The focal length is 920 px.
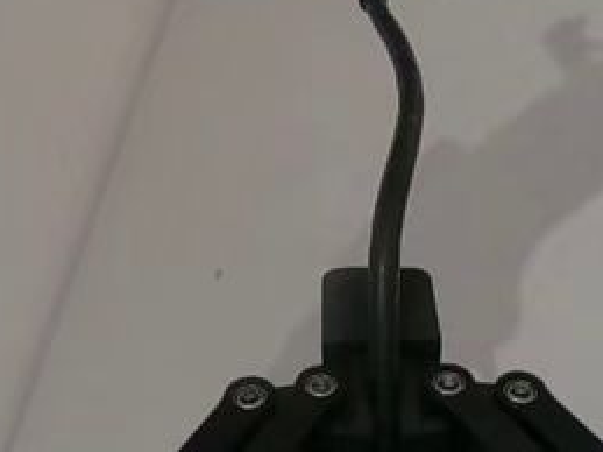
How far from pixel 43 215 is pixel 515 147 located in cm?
32.3

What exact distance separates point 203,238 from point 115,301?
74 millimetres

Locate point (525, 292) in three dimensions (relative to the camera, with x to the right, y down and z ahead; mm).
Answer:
(79, 23, 320)

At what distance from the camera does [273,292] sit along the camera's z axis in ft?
1.397

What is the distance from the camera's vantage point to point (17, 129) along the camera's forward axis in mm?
558

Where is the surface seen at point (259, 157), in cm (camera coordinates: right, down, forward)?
(-2.2, -3.6, 48.7)

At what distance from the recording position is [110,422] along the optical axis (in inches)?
18.85

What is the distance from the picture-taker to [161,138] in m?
0.575

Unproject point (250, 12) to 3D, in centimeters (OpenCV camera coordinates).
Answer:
(-3.1, -13.1, 57.0)

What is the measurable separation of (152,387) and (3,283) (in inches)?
5.46

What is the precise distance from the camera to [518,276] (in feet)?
1.068

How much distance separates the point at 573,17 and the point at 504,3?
42mm

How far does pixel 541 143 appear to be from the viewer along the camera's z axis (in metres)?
0.347

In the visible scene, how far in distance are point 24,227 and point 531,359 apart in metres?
0.355

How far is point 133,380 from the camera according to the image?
0.481 meters

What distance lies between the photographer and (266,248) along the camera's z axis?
1.458 feet

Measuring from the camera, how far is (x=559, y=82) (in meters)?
0.353

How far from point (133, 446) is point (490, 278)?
0.703 feet
